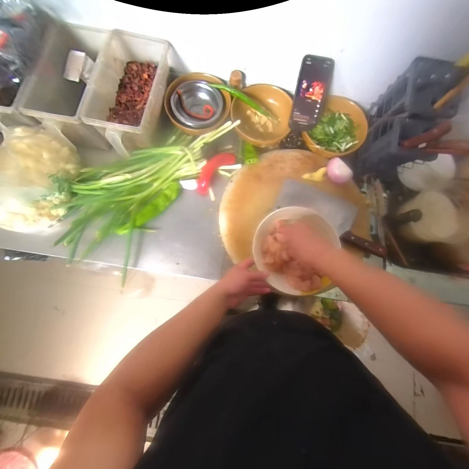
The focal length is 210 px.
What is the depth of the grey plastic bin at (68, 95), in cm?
58.2
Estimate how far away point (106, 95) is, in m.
0.518
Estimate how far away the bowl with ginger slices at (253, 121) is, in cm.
63.8
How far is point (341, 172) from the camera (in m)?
0.589
